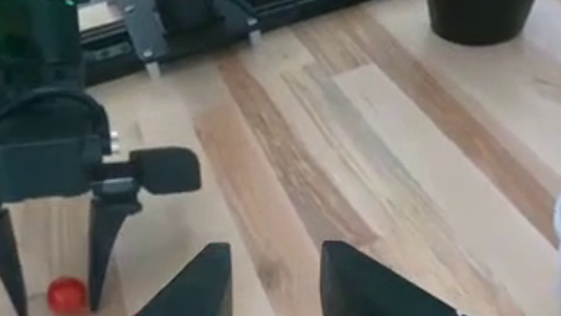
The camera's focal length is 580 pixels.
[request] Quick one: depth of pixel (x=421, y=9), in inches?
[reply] 23.9
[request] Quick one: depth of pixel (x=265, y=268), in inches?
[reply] 15.1
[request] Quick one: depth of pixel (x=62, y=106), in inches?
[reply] 12.3
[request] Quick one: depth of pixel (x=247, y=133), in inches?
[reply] 19.3
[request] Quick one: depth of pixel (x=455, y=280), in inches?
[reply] 14.4
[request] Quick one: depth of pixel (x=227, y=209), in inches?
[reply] 16.8
